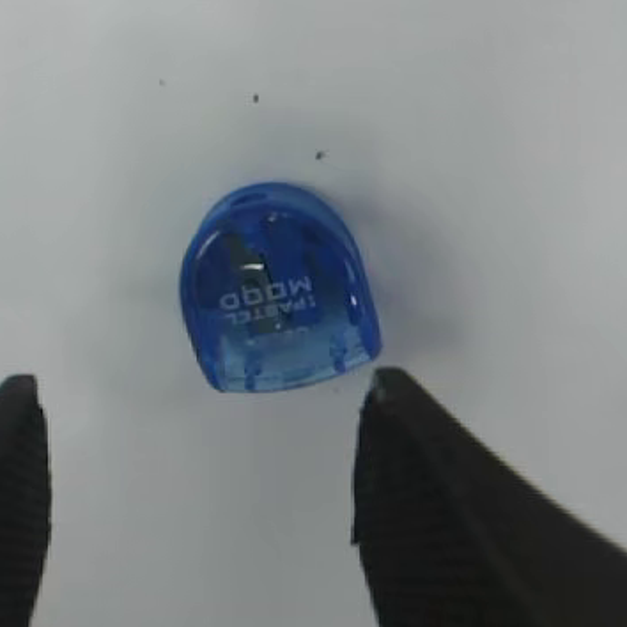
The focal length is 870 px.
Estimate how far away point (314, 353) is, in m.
0.17
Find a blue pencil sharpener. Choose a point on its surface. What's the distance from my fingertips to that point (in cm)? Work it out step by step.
Where the fingertips would meet: at (197, 396), depth ≈ 12.1 cm
Blue pencil sharpener: at (278, 310), depth ≈ 16.7 cm
Ahead = object depth - fingertip depth = 16.7 - 12.1 = 4.6 cm
Right of the fingertips ≈ 1.5 cm
Down from the fingertips ≈ -0.7 cm
Straight-line distance = sqrt(ahead^2 + right^2 + down^2) = sqrt(4.6^2 + 1.5^2 + (-0.7)^2) = 4.9 cm
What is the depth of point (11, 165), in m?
0.19
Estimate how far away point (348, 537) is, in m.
0.20
